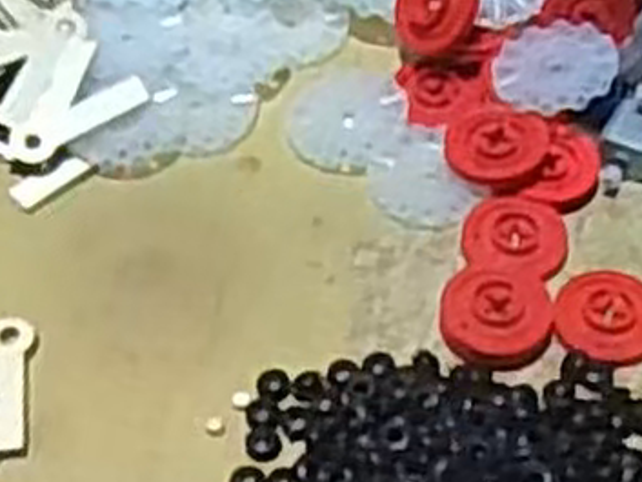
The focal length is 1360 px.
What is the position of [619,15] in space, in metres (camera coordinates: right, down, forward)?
(0.098, -0.074, 0.448)

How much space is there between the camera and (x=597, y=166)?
0.432m

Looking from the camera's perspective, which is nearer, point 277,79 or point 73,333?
point 73,333

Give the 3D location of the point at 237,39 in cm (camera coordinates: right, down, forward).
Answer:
(-2.8, -6.8, 46.5)

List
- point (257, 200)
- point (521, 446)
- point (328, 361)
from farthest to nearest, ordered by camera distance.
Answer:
point (257, 200) → point (328, 361) → point (521, 446)

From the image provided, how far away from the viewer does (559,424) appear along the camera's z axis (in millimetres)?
367

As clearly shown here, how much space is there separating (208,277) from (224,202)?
3.0 cm

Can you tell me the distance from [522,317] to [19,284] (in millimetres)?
151

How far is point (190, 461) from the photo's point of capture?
1.216ft

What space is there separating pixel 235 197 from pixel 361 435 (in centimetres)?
10.8

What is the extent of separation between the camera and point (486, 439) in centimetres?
35.4

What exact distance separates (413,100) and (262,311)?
95mm

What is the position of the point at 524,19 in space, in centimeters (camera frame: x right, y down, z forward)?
(6.7, -7.3, 45.2)

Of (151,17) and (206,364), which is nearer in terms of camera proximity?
(206,364)

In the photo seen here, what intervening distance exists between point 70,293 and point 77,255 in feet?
0.049

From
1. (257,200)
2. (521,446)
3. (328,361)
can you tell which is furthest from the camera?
(257,200)

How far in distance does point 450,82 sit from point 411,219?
5.5 cm

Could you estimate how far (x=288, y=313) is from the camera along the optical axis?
404 mm

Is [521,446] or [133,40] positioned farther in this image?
[133,40]

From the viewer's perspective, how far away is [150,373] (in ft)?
1.283

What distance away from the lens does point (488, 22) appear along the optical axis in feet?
1.485

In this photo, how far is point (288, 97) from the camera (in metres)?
0.459

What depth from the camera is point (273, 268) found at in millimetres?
416
